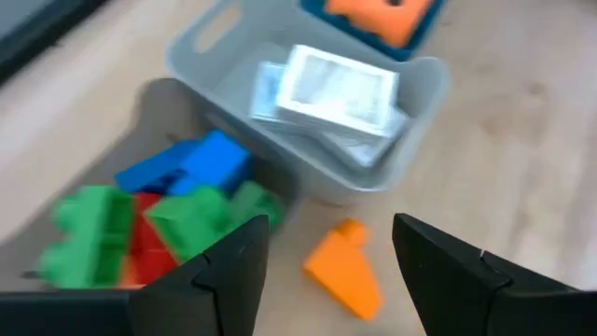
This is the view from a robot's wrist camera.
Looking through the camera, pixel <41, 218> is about 25.3 cm away.
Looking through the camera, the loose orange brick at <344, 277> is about 22.9 cm away.
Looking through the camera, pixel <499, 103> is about 34.1 cm away.
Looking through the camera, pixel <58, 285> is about 17.7 cm away.
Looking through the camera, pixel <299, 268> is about 26.0 cm away.
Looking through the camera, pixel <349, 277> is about 22.9 cm away.
